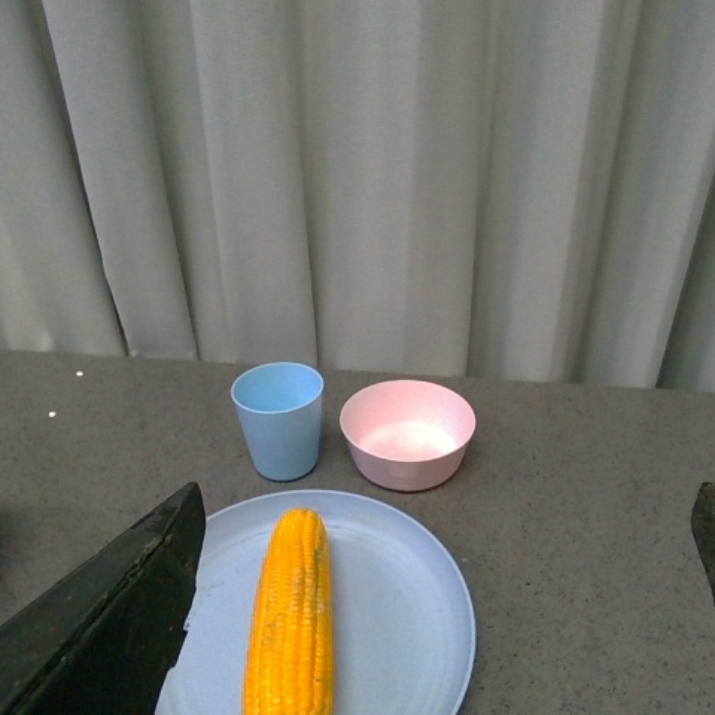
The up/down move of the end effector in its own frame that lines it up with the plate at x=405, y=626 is 27 cm down.
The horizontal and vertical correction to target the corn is 6 cm left and 22 cm down.
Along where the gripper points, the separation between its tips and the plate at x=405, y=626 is 17 cm.
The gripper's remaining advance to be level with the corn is 11 cm.
